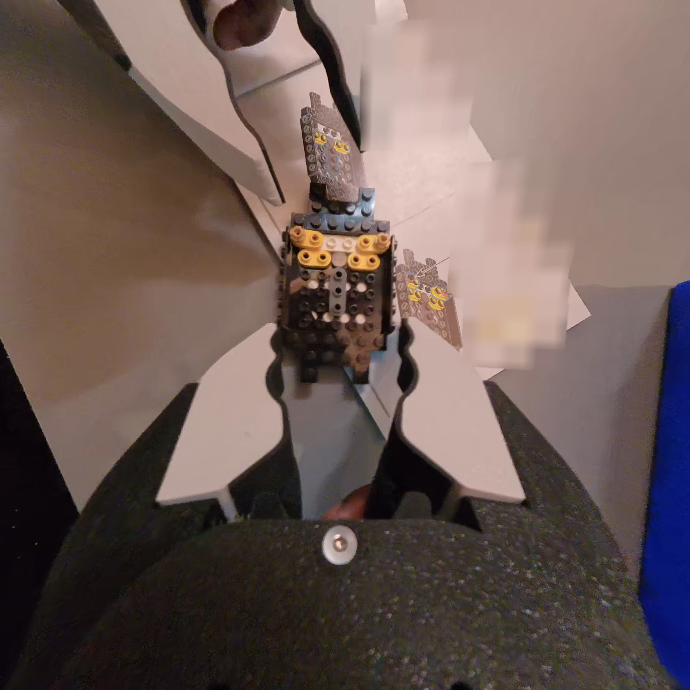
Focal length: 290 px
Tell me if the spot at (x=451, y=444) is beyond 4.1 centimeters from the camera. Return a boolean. true
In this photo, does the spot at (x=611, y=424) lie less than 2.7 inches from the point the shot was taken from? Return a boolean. false
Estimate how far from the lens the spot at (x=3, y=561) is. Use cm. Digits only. 12.9
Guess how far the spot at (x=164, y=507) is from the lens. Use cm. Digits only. 5.9
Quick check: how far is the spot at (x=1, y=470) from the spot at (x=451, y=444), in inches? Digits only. 7.7
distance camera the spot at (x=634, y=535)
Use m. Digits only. 0.151
